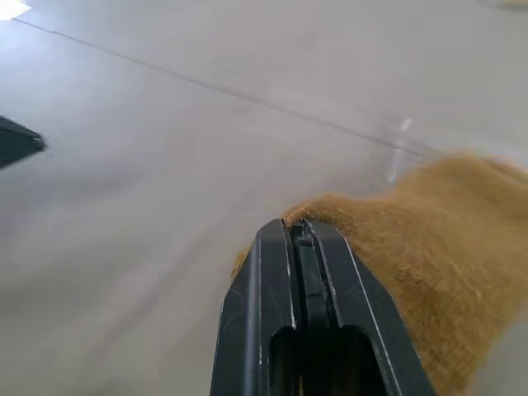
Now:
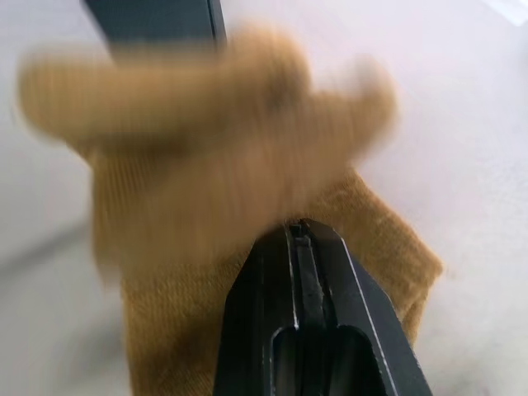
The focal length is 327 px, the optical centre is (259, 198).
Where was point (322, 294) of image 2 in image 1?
on the gripper
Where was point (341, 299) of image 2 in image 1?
on the gripper
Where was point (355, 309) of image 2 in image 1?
on the gripper
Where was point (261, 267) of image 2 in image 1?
on the gripper
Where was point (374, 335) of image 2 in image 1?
on the gripper
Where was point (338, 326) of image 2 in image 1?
on the gripper
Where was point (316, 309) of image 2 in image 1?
on the gripper
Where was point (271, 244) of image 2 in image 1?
moved
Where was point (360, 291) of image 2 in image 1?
on the gripper
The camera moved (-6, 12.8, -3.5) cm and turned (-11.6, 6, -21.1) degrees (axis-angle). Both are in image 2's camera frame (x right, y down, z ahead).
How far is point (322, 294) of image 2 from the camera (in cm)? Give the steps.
Match in image 1: it moves with the camera, so can't triangulate
Depth ≈ 6.4 cm
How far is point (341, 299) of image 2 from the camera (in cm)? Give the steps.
Match in image 1: it moves with the camera, so can't triangulate
Depth ≈ 6.1 cm
